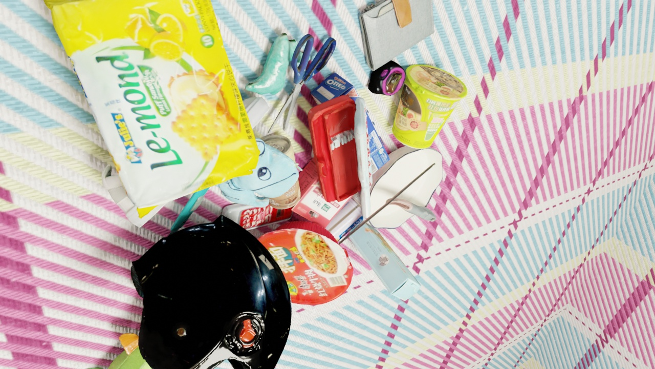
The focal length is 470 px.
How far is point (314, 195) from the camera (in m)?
0.829
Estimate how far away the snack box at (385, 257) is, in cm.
98.9
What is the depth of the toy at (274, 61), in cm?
66.1
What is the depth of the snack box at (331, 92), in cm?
79.5
